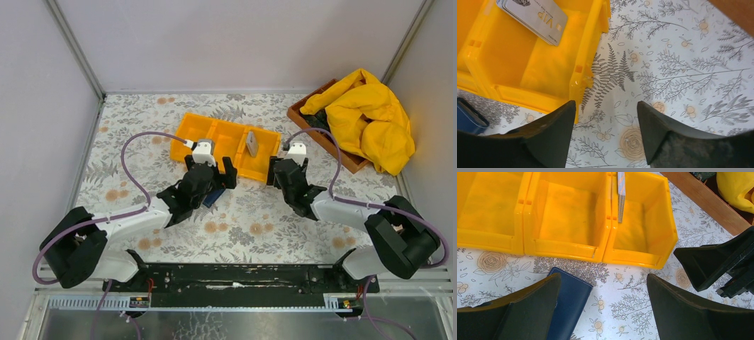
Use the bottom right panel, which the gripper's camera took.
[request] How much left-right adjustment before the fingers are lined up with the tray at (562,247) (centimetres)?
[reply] left 6.5
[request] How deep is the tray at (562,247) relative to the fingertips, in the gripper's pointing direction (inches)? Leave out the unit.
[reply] 3.0
